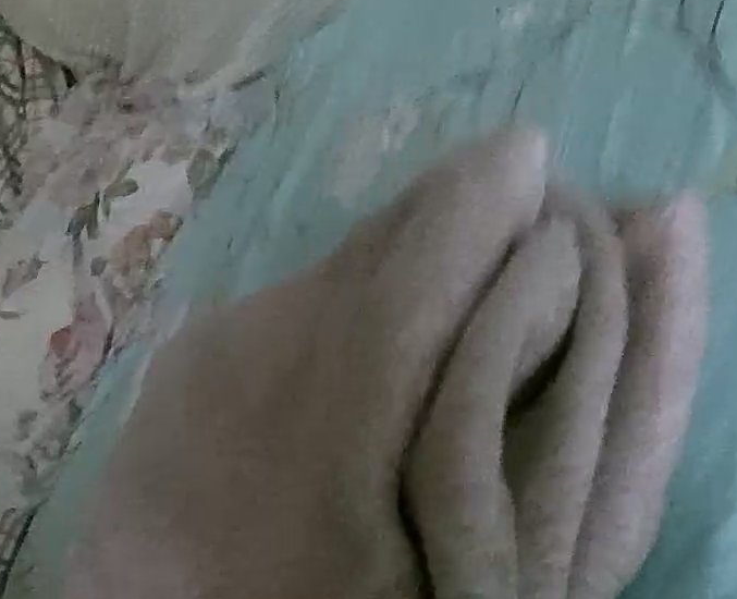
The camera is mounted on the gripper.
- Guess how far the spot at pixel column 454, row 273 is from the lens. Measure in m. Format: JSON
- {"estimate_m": 0.142}
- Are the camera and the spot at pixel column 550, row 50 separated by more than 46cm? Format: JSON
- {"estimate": false}
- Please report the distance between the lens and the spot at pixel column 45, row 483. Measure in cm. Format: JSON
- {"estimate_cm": 57.0}
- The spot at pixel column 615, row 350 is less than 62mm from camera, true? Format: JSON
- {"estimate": false}
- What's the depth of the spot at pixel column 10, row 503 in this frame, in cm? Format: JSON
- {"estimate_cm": 57.0}
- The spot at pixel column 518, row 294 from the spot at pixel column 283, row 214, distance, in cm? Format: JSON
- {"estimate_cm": 29.0}
